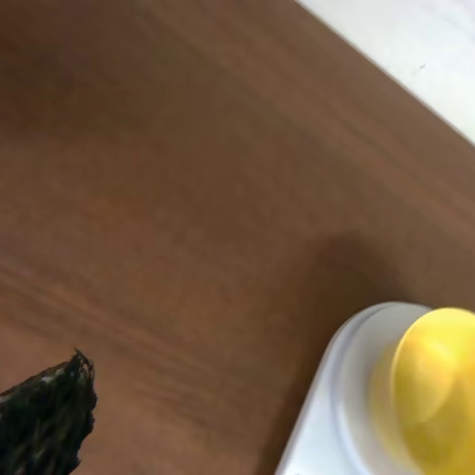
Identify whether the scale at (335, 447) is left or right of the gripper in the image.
Easy: right.
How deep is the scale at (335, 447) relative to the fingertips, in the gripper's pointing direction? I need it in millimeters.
Still 128 mm.
